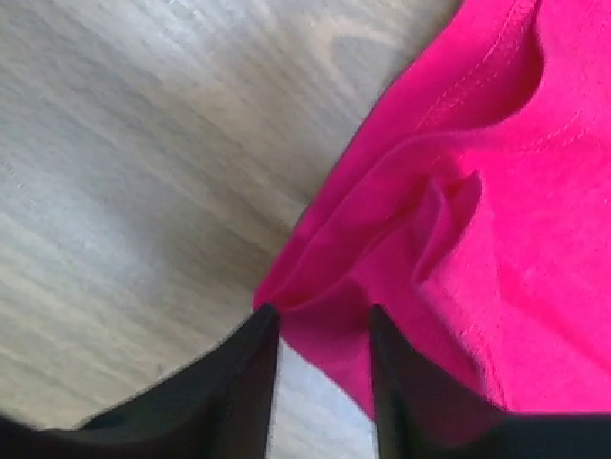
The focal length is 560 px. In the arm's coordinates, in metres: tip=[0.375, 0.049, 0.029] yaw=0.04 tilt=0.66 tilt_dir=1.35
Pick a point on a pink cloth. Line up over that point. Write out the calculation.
Pink cloth: pixel (559, 202)
Going straight down, the gripper lands at: (320, 305)
Error right in the picture: about 0.076 m
Error up in the picture: about 0.024 m
Picture right, in the arm's axes = (cos(yaw), sin(yaw)) = (cos(0.04), sin(0.04)) = (0.999, 0.040)
Picture up, in the arm's axes = (-sin(yaw), cos(yaw)) = (-0.040, 0.999)
Move = error right * picture right + error up * picture up = 0.076 * (0.999, 0.040) + 0.024 * (-0.040, 0.999) = (0.075, 0.027) m
Goal = tip + move = (0.375, 0.049) + (0.075, 0.027) = (0.450, 0.076) m
Length of the move = sqrt(0.075^2 + 0.027^2) = 0.080 m
Lined up before moving (within 0.02 m)? 0.080 >= 0.02, so no
